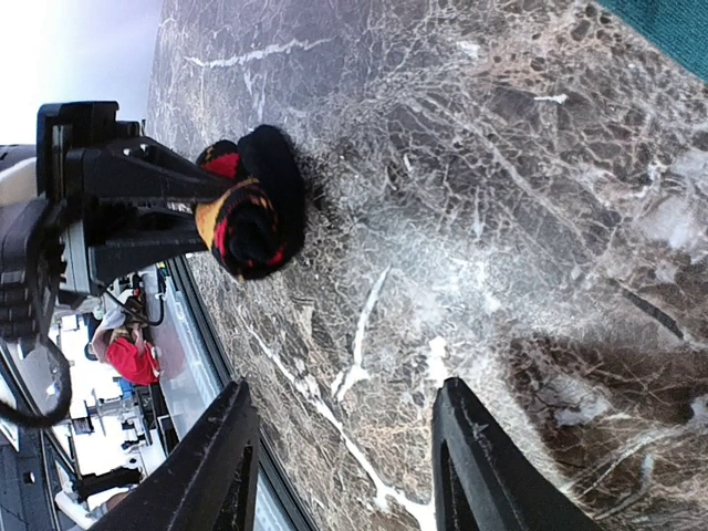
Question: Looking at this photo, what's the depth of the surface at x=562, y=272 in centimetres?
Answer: 7.9

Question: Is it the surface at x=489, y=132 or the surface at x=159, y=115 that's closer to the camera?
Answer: surface at x=489, y=132

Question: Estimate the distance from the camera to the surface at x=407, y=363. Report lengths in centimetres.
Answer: 12.5

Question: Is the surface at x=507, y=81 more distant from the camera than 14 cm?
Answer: No

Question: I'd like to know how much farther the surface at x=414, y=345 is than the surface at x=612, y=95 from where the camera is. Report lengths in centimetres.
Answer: 6.0

